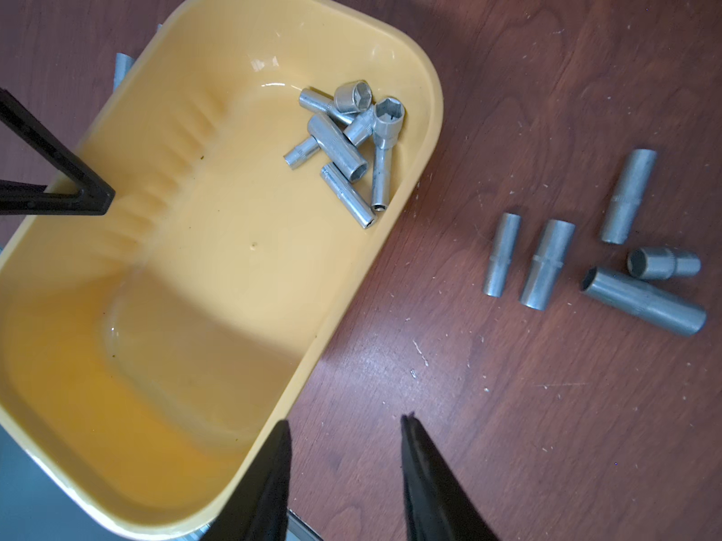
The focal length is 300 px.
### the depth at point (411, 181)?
5.3 inches.

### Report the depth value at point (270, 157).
8.9 inches.

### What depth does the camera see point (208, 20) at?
7.2 inches.

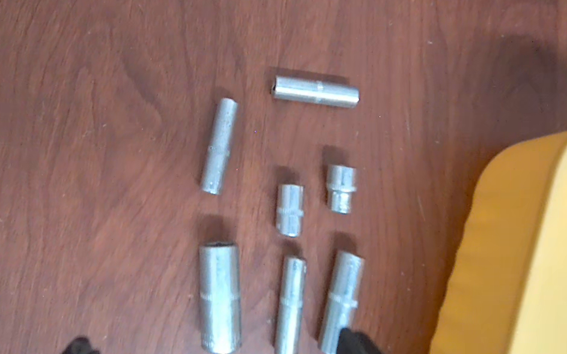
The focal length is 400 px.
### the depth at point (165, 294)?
8.3 inches.

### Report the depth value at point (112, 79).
8.0 inches.

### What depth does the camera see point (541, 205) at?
7.7 inches.

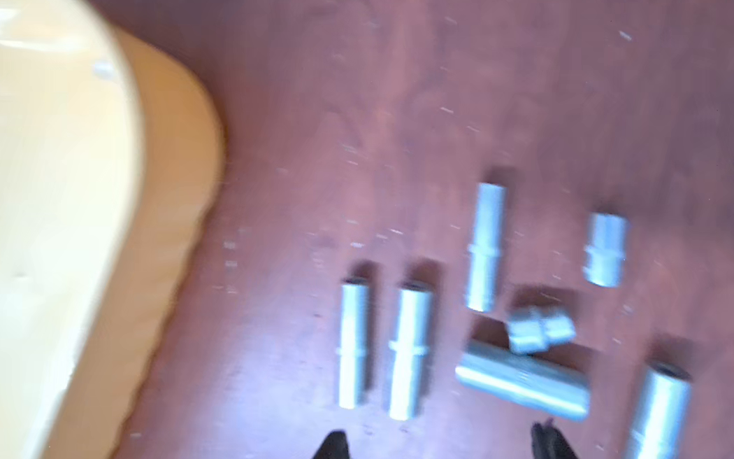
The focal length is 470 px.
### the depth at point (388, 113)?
7.4 inches.

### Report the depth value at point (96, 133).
8.9 inches.

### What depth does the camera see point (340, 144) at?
7.7 inches.

